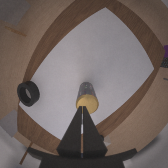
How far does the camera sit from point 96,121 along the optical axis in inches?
13.09

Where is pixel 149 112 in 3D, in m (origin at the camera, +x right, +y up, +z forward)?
(1.718, -0.758, 1.335)

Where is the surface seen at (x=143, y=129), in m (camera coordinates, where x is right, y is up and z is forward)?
(1.838, -1.432, 1.503)

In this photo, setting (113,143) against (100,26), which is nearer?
(100,26)

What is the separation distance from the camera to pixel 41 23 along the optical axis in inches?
35.36

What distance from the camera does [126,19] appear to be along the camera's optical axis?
0.694 feet

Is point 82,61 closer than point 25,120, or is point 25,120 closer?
point 82,61

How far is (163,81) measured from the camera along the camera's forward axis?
1125 mm

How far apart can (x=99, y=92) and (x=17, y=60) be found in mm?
1718

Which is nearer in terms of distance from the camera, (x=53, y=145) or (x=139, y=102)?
(x=139, y=102)

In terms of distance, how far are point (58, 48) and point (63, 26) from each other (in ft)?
0.316

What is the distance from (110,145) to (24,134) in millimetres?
2252

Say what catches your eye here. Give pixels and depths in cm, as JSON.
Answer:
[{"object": "can", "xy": [87, 97], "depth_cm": 15.7}]

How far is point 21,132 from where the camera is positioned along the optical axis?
40.5cm

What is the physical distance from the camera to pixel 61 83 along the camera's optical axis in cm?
28.8

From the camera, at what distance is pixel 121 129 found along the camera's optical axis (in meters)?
1.437

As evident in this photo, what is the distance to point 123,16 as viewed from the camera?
208mm

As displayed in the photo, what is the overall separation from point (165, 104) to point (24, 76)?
10.021ft
